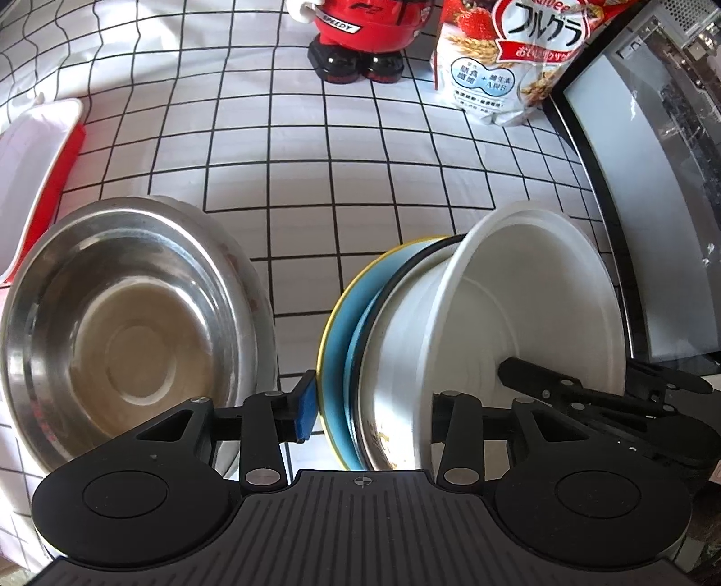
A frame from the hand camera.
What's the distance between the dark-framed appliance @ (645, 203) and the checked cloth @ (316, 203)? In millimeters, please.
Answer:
approx. 315 mm
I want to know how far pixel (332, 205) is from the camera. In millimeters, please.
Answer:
approx. 242 mm
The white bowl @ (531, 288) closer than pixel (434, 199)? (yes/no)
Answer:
yes
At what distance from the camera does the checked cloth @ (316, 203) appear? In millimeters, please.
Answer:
approx. 240 mm
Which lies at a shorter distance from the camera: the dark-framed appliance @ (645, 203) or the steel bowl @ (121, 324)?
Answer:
the steel bowl
